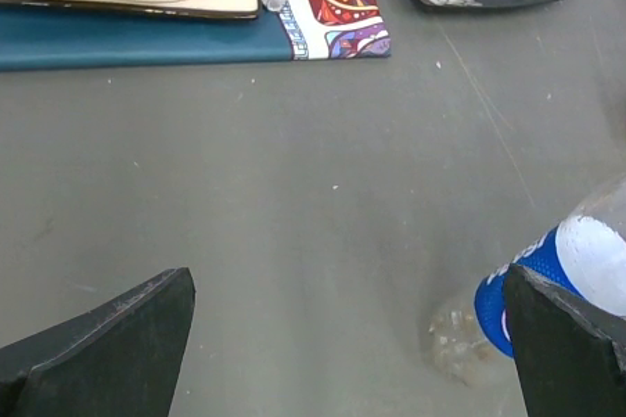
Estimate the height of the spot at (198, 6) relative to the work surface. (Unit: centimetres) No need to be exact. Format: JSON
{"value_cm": 2}
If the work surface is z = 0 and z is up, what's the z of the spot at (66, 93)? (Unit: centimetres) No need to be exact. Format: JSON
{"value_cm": 0}
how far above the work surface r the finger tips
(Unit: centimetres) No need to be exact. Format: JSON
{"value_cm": 23}
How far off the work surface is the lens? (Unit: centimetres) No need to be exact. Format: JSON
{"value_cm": 37}
